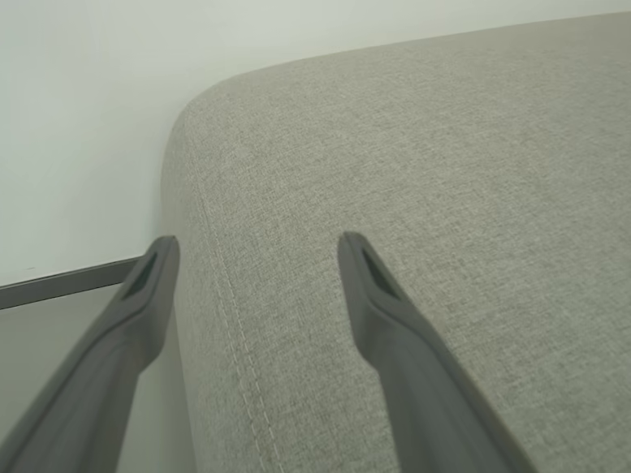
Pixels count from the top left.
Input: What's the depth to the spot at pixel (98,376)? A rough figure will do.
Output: 6 cm
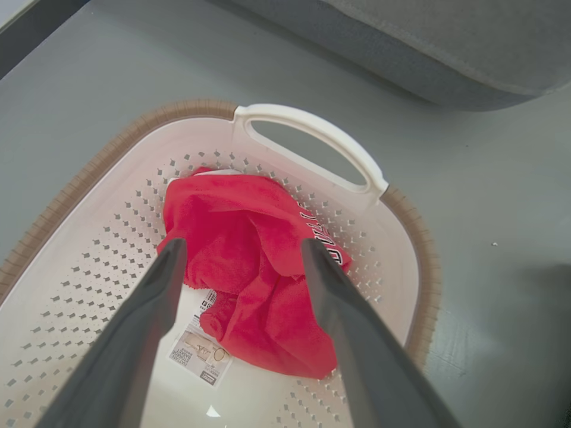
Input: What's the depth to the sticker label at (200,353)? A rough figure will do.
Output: 27 cm
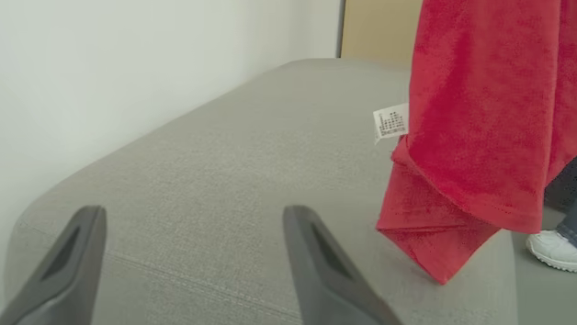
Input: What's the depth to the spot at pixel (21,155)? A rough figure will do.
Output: 57 cm
